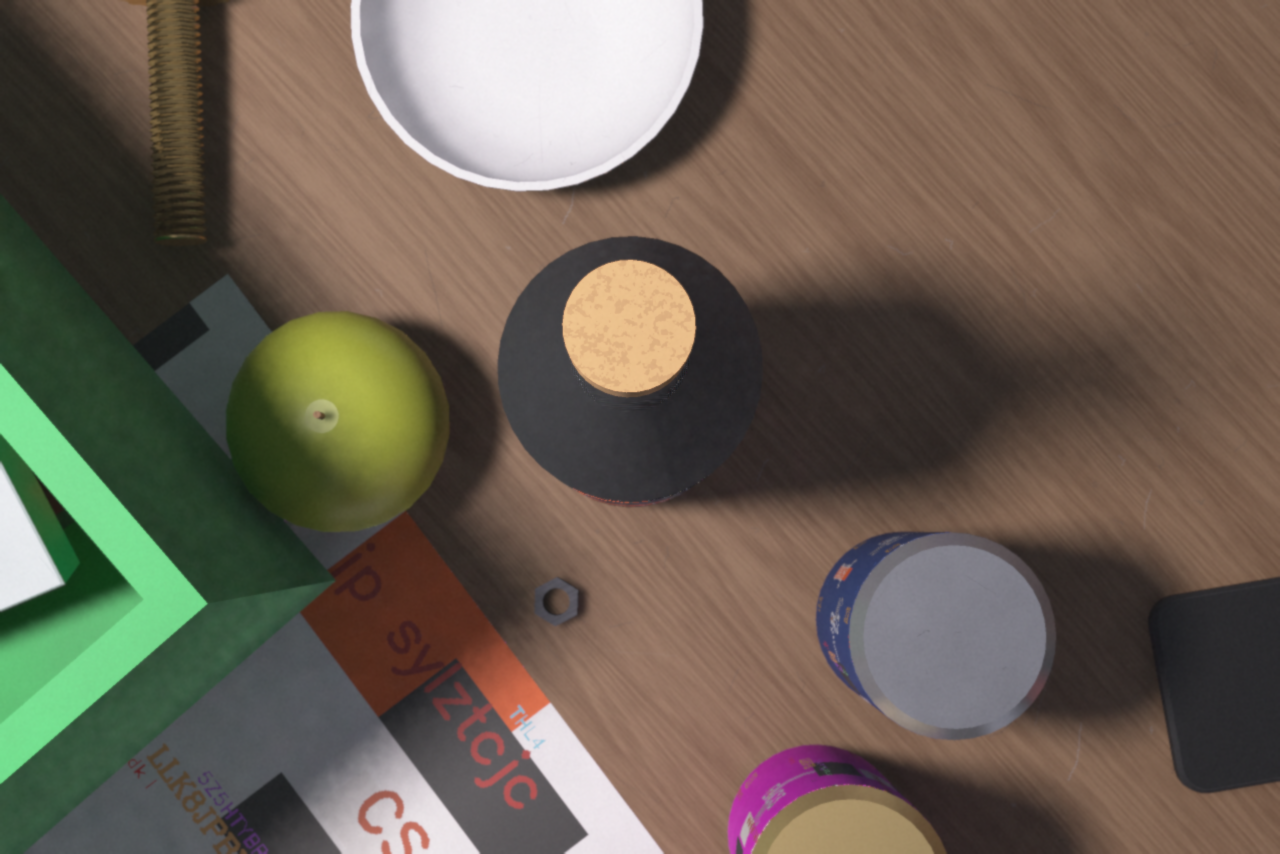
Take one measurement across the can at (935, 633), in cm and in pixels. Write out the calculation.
Physical size ≈ 6.5 cm
Edges: (933, 737), (938, 532)
Size in pixels = √((938 - 933)² + (737 - 532)²) = 205 px
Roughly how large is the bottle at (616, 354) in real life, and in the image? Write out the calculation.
Physical size ≈ 7.4 cm
Edges: (537, 274), (723, 461)
Size in pixels = √((723 - 537)² + (461 - 274)²) = 264 px
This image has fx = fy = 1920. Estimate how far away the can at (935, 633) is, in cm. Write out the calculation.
Distance from the camera = focal length × physical size / size in pixels = 1920 × 6.5 / 205 = 60.9 cm
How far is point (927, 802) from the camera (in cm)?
72.7
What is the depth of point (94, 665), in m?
0.51
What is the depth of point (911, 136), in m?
0.74
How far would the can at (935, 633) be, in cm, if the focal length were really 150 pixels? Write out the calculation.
Distance from the camera = focal length × physical size / size in pixels = 150 × 6.5 / 205 = 4.8 cm
